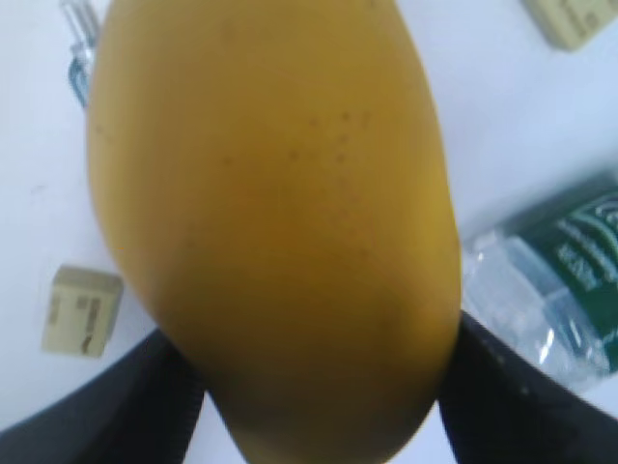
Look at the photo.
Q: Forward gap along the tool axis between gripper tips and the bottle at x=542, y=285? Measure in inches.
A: 1.5 in.
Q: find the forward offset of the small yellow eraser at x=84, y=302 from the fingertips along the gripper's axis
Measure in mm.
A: 42 mm.
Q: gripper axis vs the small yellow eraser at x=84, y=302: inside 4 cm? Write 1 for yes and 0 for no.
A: 0
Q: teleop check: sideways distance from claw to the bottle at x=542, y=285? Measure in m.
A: 0.074 m right.
